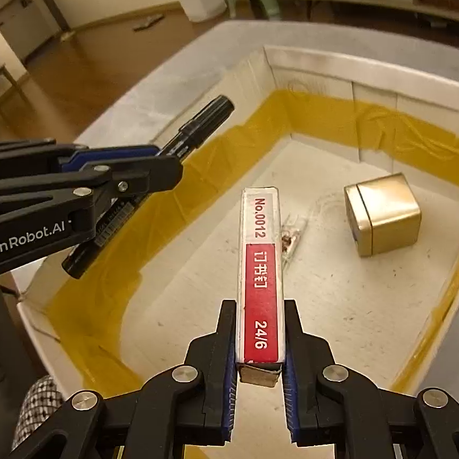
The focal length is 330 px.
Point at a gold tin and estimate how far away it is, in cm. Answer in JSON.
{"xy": [384, 221], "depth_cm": 23.0}
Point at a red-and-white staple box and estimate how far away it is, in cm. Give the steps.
Location: (259, 277)
Opposite edges: (238, 287), (281, 287)
Apparent size = 281 - 238 = 43 px
Actual size ≈ 1.4 cm
Depth = focal length · actual size / apparent size = 330 · 1.4 / 43 = 10.7 cm
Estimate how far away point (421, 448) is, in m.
0.056
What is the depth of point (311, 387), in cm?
7.4
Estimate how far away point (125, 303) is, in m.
0.276
